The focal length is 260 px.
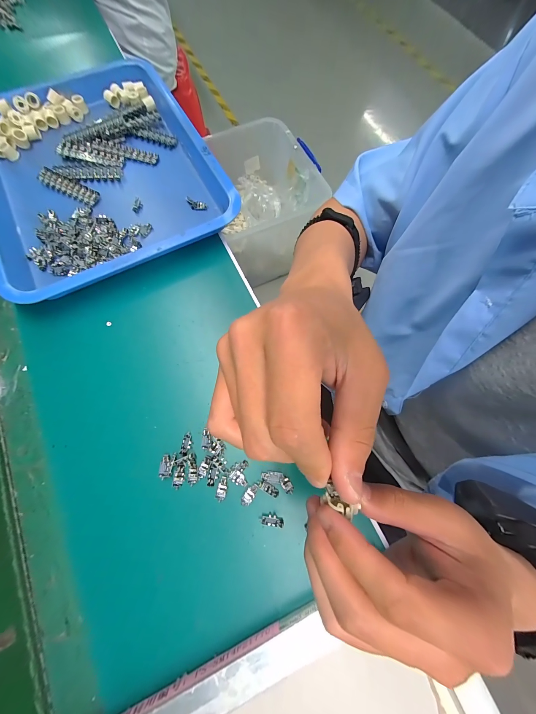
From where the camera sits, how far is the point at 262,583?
0.29 meters

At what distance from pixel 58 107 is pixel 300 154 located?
2.583 feet

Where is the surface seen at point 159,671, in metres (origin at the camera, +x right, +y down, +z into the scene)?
(-0.104, 0.302, 0.247)

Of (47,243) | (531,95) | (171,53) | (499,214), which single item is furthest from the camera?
(171,53)

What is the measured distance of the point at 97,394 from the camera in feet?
1.10

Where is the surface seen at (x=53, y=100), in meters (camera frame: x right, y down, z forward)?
(-0.379, -0.453, 0.455)

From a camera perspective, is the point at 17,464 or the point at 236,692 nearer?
the point at 236,692

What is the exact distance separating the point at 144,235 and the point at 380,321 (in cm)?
36.2

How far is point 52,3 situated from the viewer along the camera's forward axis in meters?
0.61

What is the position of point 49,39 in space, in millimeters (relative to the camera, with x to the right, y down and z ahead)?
(-505, -733, 594)

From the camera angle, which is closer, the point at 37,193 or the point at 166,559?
the point at 166,559

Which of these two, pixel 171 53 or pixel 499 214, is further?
pixel 171 53

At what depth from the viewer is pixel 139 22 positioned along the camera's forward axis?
811 millimetres

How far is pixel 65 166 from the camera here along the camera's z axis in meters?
0.42

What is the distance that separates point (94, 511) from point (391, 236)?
44.6 cm

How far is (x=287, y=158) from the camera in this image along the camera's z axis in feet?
3.44

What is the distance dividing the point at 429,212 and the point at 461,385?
0.16m

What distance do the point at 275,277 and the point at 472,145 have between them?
3.433ft

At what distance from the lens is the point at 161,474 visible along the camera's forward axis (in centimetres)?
28.8

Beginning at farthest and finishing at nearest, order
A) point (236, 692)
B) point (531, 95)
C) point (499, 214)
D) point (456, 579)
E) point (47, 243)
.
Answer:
point (47, 243)
point (236, 692)
point (499, 214)
point (531, 95)
point (456, 579)

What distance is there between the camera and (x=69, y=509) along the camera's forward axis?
0.946ft

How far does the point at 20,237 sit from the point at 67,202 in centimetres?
8.6

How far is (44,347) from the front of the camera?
33.7cm
